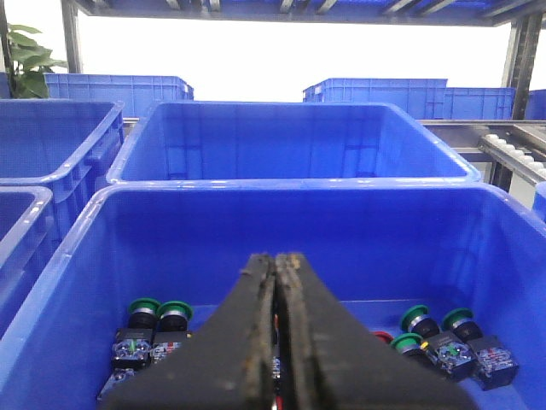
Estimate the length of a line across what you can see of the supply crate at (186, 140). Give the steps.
Actual size ~ 42.3 cm
Opposite edges: (126, 142), (440, 140)
Size in the image = sqrt((440 - 126)**2 + (142 - 140)**2) = 314 px
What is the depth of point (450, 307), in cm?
51.0
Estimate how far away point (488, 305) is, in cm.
46.0
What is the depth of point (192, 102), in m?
0.703
